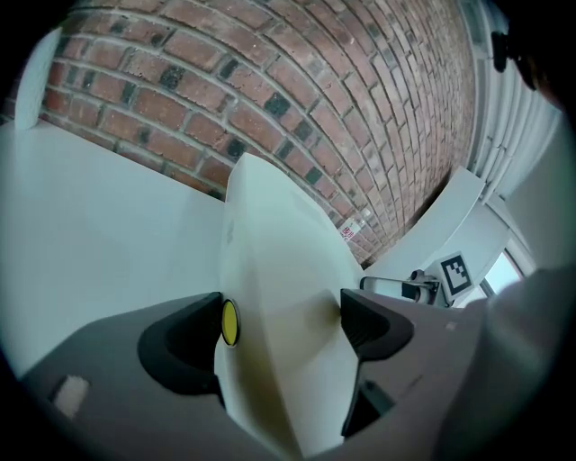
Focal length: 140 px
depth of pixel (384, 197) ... 525 millimetres.
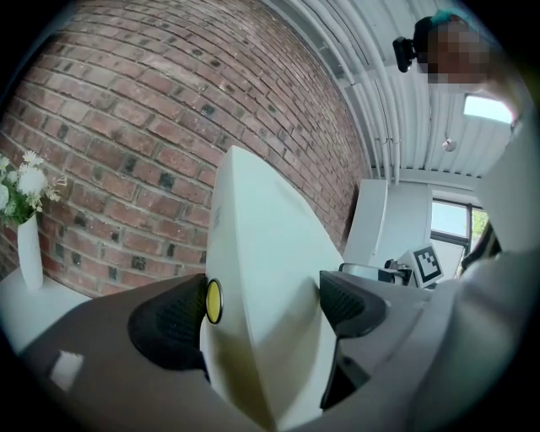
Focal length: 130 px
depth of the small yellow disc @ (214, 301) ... 69 millimetres.
